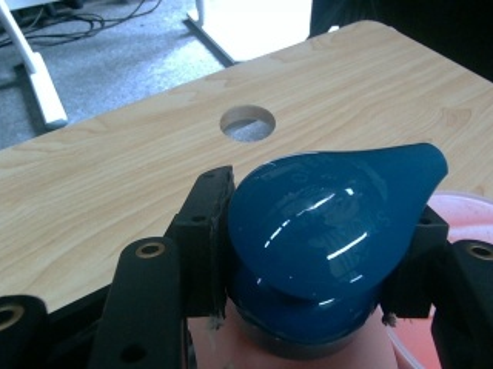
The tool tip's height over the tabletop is 11.0 cm.
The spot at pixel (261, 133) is 0.0 cm above the tabletop.
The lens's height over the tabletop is 20.2 cm.
